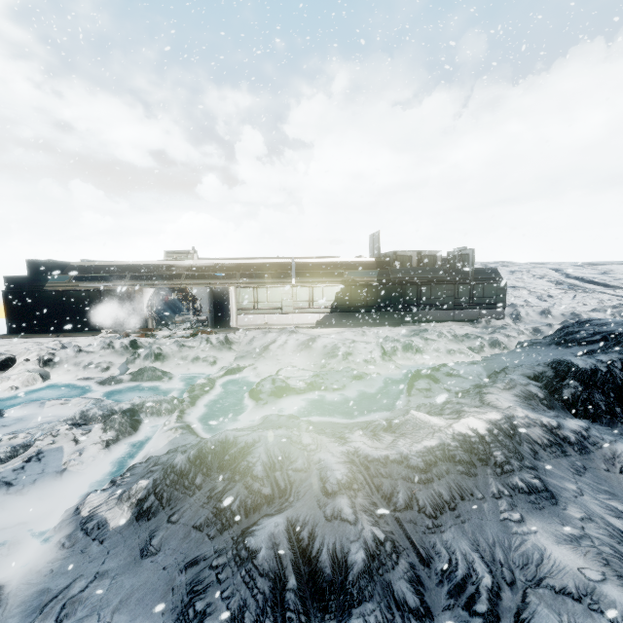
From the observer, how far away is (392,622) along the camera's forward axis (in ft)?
11.9

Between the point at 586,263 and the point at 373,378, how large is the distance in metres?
53.1

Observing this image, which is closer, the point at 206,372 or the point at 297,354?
the point at 206,372

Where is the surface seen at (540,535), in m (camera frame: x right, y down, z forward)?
(3.30, 3.23, 4.48)

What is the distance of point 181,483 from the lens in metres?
5.73

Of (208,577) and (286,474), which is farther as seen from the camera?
(286,474)

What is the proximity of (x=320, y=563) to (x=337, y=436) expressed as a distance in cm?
297

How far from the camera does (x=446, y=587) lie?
4008 mm

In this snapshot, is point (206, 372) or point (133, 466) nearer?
point (133, 466)

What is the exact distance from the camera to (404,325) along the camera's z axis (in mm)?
21859

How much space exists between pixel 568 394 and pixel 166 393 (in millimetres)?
14055

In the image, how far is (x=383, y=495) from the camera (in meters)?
5.07

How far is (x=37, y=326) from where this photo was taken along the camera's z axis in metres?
19.7

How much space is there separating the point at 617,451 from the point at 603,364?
4.18 metres

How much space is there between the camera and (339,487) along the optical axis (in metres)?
4.82

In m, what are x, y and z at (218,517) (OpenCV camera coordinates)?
(-1.48, 3.28, 4.96)

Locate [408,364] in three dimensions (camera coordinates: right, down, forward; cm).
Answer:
(483, 265, 1553)

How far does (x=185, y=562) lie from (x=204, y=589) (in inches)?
25.7

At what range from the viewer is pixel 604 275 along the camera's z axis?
3788 centimetres

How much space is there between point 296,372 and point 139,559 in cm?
977

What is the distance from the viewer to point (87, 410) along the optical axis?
979 centimetres

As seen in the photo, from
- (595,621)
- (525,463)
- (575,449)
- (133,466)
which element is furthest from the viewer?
(133,466)

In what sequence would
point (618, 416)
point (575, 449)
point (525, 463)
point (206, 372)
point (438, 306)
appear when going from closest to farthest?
1. point (525, 463)
2. point (575, 449)
3. point (618, 416)
4. point (206, 372)
5. point (438, 306)
